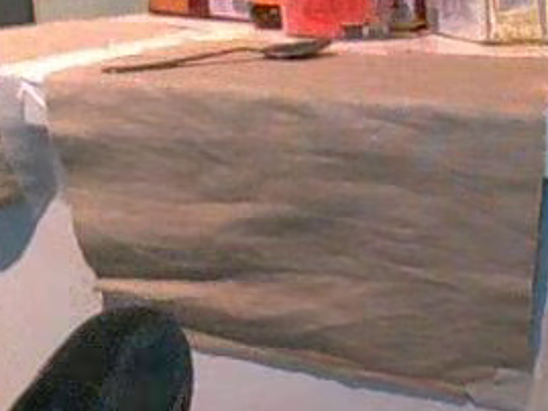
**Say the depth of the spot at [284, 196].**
523 mm.

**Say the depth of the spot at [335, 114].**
491 mm.

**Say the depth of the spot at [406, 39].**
805 mm.

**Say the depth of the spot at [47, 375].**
82 mm.

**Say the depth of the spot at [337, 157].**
497 mm.

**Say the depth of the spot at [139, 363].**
87 mm.

